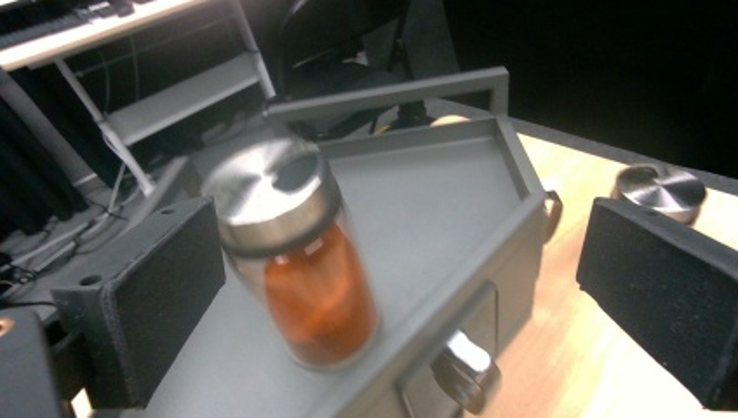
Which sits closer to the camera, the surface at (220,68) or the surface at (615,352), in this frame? the surface at (615,352)
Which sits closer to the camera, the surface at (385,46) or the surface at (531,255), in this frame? the surface at (531,255)
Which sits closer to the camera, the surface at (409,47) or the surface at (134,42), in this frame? the surface at (409,47)
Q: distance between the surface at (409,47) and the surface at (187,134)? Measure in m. 1.5 metres
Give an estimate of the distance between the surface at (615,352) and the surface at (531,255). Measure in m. 0.1 metres
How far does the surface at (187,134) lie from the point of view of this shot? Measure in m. 2.2 metres
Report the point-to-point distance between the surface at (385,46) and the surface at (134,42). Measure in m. 1.5 metres
